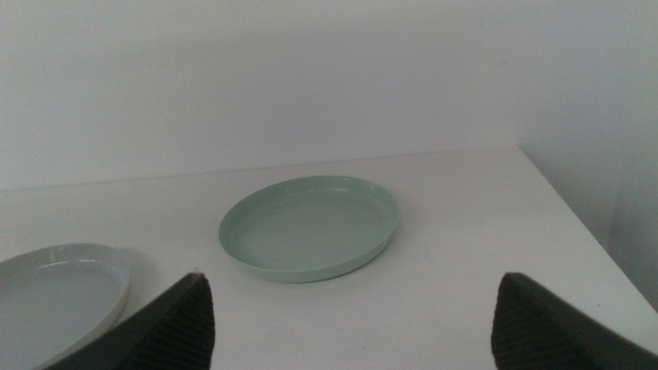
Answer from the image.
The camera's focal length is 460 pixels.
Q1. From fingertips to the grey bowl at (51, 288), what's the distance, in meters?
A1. 0.423

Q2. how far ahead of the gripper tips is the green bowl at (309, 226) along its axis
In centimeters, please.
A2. 34.4

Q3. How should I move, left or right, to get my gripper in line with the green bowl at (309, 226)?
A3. left

